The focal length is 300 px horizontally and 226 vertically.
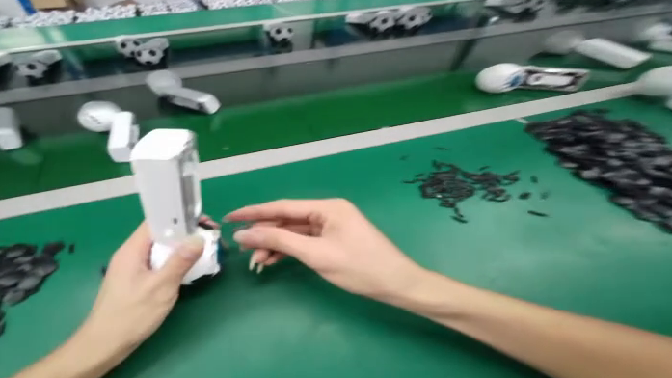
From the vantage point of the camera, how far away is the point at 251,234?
22.3 centimetres

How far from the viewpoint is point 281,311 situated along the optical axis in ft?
0.885

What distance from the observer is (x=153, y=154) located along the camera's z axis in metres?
0.141

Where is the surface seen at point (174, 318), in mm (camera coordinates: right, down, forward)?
(-137, 148, 251)

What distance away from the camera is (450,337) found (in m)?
0.275

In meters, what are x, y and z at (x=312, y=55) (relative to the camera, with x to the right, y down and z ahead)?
(-0.060, -0.512, 0.828)

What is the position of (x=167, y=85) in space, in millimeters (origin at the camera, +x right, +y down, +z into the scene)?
(-289, -237, 448)

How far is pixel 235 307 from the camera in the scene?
265mm

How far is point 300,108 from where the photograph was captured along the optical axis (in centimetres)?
52.5

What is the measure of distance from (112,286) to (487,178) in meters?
0.428

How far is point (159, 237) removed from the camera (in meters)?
0.186

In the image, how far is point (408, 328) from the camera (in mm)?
277

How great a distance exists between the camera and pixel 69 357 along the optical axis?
0.567 feet
